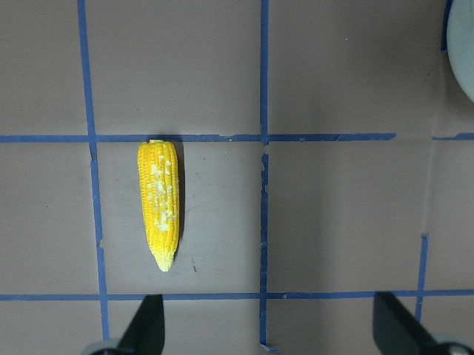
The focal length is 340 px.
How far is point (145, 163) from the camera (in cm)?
43.6
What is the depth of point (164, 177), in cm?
43.9
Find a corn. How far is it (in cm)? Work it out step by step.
Position in the image: (157, 160)
Edges: (155, 141), (167, 270)
Size in the image = sqrt((167 - 155)^2 + (270 - 141)^2) = 130 px
Real size: about 18.2 cm
Distance = focal length * real size / size in the image = 340 * 18.2 / 130 = 47.6 cm
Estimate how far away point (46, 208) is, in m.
0.491
